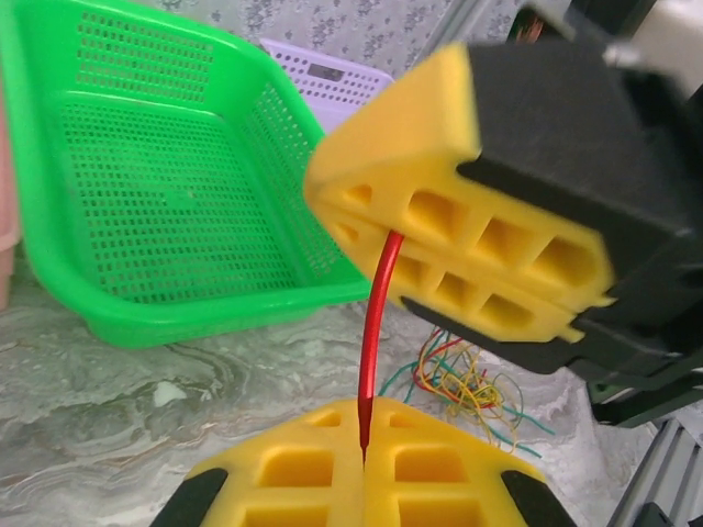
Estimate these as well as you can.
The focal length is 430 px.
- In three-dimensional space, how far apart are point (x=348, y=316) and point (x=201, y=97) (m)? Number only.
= 0.322
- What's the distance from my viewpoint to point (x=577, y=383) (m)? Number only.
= 0.574
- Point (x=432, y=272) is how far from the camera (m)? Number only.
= 0.093
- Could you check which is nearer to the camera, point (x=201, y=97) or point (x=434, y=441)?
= point (x=434, y=441)
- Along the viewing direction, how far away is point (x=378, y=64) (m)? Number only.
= 0.788
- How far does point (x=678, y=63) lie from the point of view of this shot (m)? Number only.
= 0.127
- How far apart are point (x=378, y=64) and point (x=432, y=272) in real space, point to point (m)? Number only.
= 0.788
